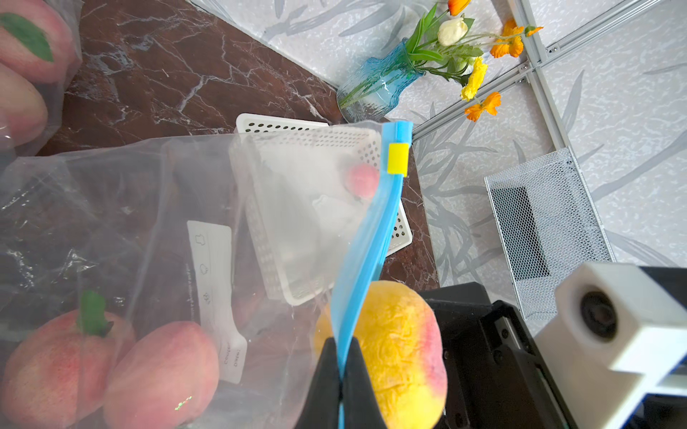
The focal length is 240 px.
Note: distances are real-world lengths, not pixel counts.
Please estimate how far the spot at pixel (588, 269) lies from the spot at pixel (413, 272).
22.7 inches
Please report the distance between the lens and the spot at pixel (536, 135).
26.7 inches
I need to know which of the spot at pixel (442, 237) and the spot at pixel (612, 280) is farther from the camera.
the spot at pixel (442, 237)
